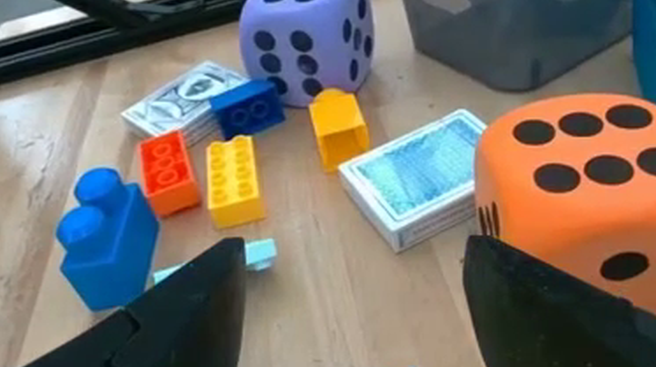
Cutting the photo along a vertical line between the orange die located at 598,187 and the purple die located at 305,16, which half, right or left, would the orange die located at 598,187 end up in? right
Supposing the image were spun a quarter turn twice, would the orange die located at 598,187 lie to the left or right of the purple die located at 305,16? left
